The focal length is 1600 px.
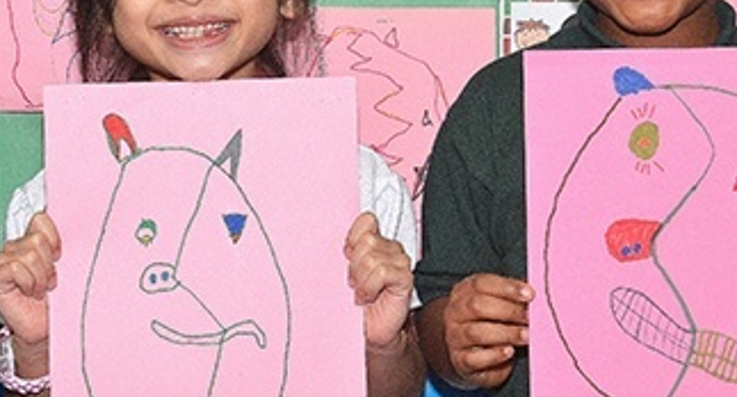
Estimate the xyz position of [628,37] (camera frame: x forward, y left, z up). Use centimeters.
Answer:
(157, -25, 16)

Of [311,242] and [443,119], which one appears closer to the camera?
[311,242]

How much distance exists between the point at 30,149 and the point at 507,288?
66cm

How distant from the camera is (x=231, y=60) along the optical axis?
151 cm

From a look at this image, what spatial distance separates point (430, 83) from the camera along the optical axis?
1812mm

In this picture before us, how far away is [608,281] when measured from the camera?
1.41m

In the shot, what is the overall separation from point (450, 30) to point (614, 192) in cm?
45

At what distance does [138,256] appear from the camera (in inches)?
55.5

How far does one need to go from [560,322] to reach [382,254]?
167 millimetres

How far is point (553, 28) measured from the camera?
5.98ft

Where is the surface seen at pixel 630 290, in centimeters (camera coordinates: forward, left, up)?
(141, -23, -8)

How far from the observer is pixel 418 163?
5.98 feet

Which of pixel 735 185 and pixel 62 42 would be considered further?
pixel 62 42

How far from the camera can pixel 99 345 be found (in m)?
1.40

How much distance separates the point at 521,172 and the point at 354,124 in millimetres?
180

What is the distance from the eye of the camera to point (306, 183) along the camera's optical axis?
1.42 m

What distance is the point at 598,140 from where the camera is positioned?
4.65 ft

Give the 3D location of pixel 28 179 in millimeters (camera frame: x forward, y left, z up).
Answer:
(1799, 386, 22)

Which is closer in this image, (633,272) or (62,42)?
(633,272)

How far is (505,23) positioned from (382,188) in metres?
0.34

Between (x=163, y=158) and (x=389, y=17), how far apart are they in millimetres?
473
